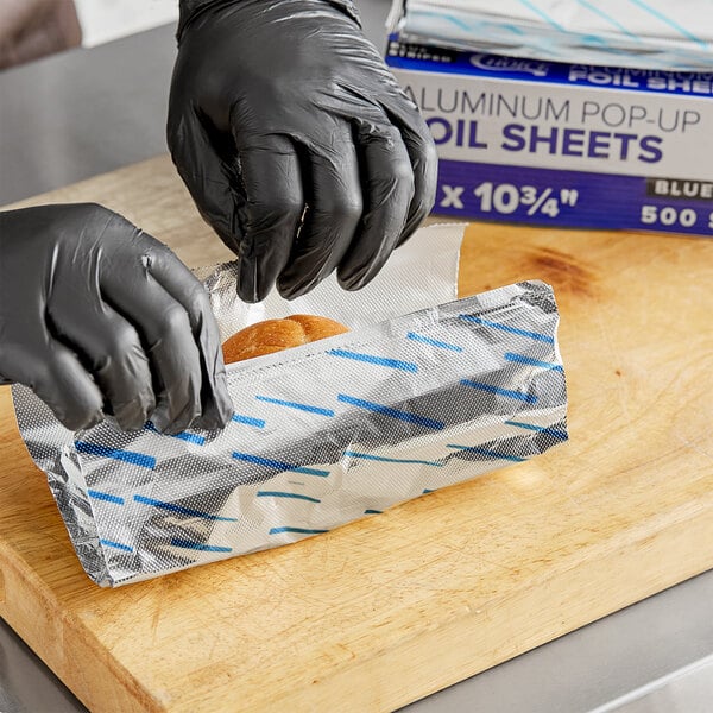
how big is the foil wrapping food at <317, 421> lengthwise
Use millimeters.
255
Measure how far the foil wrapping food at <317, 421> and the golden brown bun at <278, 336> are from each other. Use millimeters.
67
